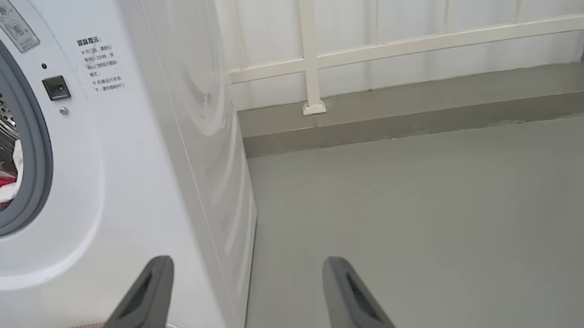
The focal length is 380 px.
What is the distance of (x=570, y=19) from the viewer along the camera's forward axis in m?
1.300

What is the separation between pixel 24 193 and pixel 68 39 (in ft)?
0.701

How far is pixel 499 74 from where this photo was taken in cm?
141.9

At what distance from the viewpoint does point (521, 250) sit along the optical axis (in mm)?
772

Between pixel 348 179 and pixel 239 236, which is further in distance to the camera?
pixel 348 179

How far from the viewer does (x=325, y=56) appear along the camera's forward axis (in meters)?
1.296

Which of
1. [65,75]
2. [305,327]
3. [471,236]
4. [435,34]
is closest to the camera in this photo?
[65,75]

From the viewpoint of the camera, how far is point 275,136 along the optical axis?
127.9 cm

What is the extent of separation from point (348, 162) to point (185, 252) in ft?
2.653

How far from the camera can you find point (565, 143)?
112.5cm

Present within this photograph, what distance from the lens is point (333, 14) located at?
4.175 ft

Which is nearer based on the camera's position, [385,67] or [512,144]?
[512,144]

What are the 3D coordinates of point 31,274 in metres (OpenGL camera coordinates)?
(-0.376, -0.155, -0.479)

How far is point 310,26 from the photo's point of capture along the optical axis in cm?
123.9

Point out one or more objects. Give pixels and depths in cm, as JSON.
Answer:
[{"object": "white railing", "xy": [438, 42], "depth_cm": 131.0}]

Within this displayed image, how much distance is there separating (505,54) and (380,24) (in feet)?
1.486

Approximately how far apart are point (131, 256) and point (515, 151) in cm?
105.2

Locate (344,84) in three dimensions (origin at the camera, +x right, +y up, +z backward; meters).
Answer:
(0.173, 0.268, -1.425)
